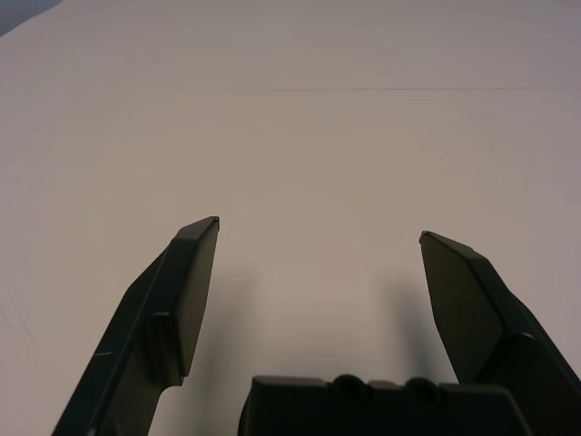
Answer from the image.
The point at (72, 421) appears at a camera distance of 5.8 centimeters.
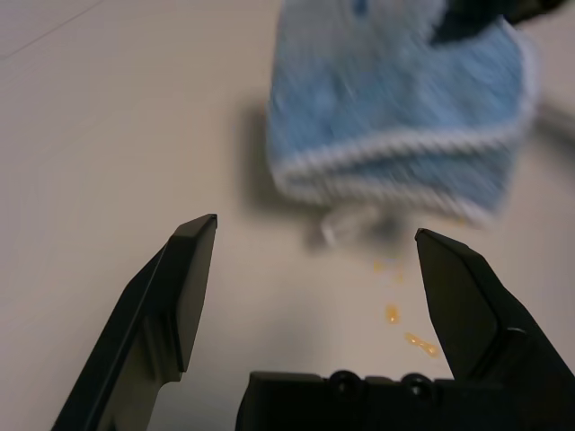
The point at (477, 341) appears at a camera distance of 8.6 centimeters.
